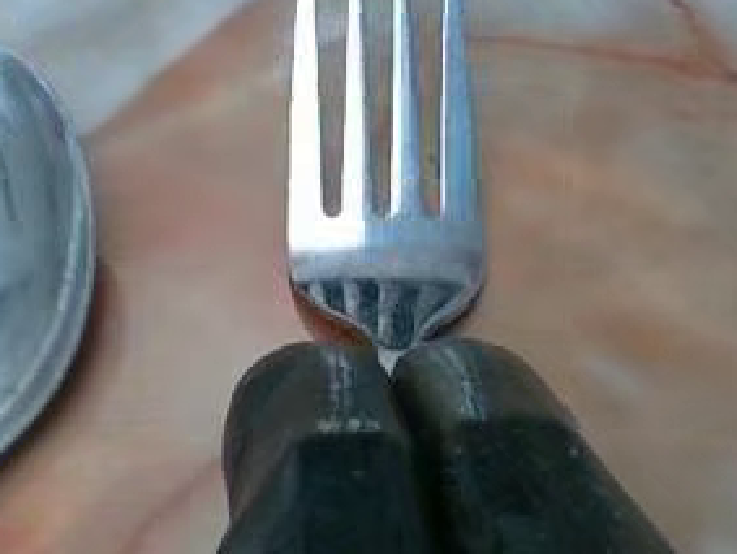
distance camera to the spot at pixel 152,339: 12.3 cm
sensor-to-fork distance: 13.3 cm
depth to the spot at pixel 37,232: 11.7 cm
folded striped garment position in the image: folded striped garment not visible
